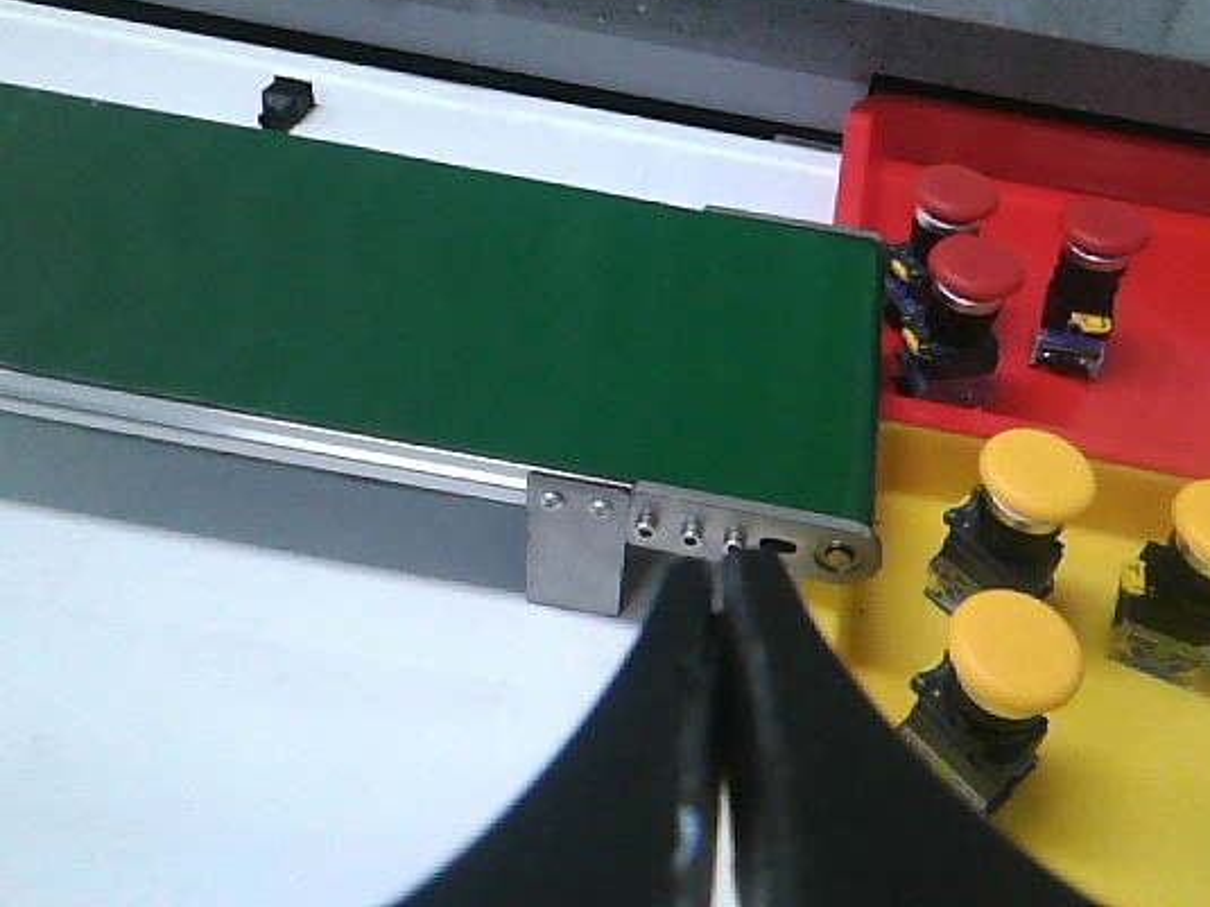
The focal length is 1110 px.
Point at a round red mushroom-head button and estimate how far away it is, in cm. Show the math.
Pixel: (1098, 227)
Edges: (1061, 227), (1150, 227)
Span in pixels = 1150 - 1061 = 89 px
Actual span ≈ 3.7 cm
Distance = focal length · actual span / span in pixels = 1110 · 3.7 / 89 = 46.1 cm
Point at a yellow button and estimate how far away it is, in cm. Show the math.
Pixel: (1012, 648)
Edges: (951, 654), (1079, 654)
Span in pixels = 1079 - 951 = 128 px
Actual span ≈ 3.6 cm
Distance = focal length · actual span / span in pixels = 1110 · 3.6 / 128 = 31.2 cm
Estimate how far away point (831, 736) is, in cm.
7.9
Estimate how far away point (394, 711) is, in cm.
35.9
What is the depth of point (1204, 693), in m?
0.395
